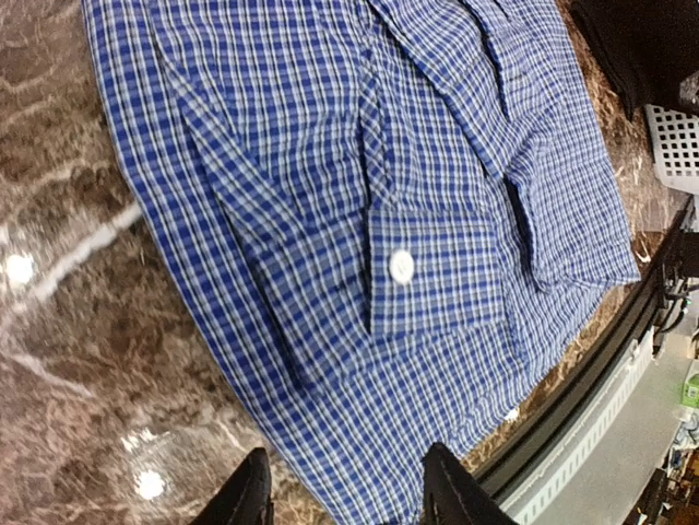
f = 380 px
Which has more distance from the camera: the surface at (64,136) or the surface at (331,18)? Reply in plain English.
Of the surface at (331,18) and the surface at (64,136), the one sitting further away is the surface at (331,18).
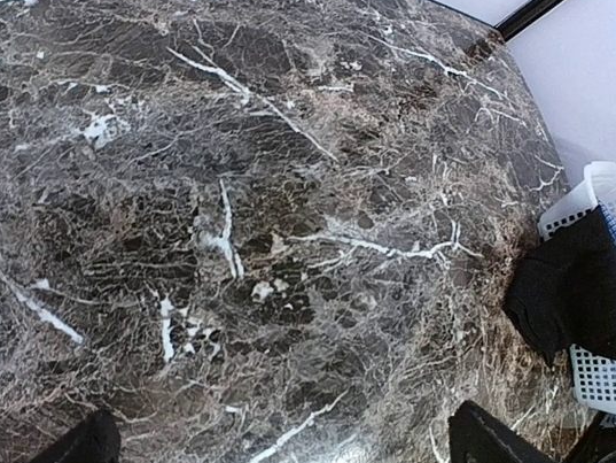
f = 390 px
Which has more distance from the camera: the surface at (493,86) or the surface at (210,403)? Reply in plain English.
Of the surface at (210,403) and the surface at (493,86), the one sitting further away is the surface at (493,86).
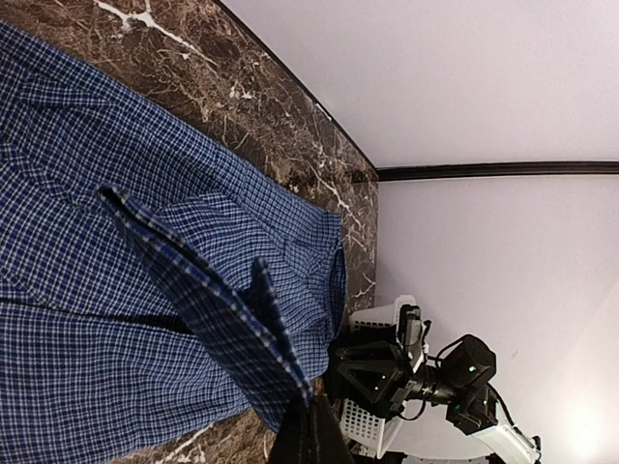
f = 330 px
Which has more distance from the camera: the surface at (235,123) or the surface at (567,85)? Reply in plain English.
Of the surface at (567,85) and the surface at (235,123), the one sitting further away is the surface at (567,85).
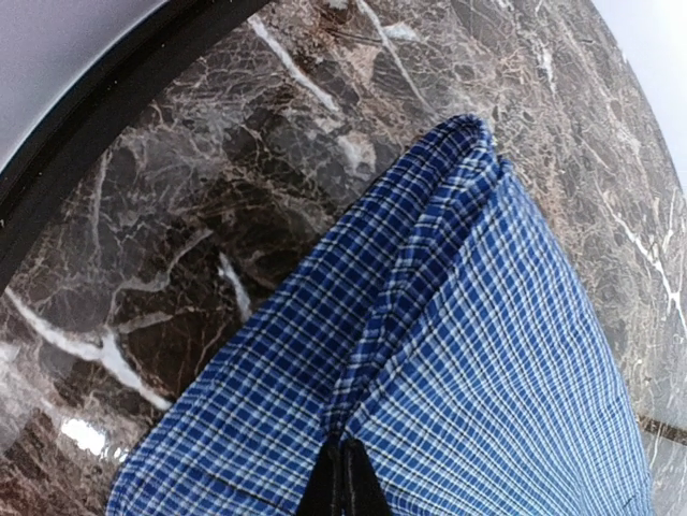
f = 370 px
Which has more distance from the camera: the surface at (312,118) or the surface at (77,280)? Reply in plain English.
Of the surface at (77,280) and the surface at (312,118), the one sitting further away is the surface at (312,118).
